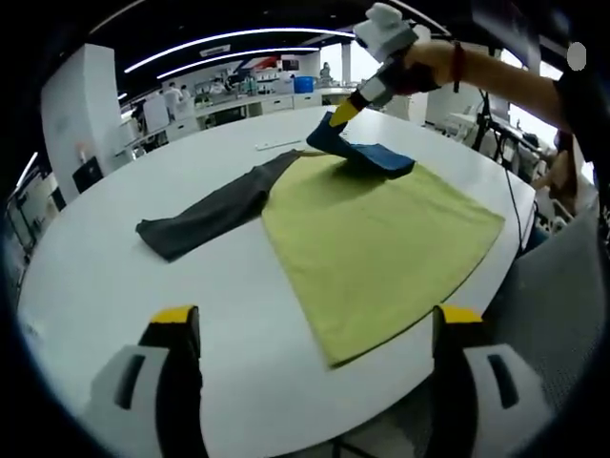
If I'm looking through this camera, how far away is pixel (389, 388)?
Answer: Roughly 11.8 cm.
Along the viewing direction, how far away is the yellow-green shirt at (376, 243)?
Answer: Roughly 24.1 cm.
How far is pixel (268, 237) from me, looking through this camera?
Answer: Roughly 26.2 cm.
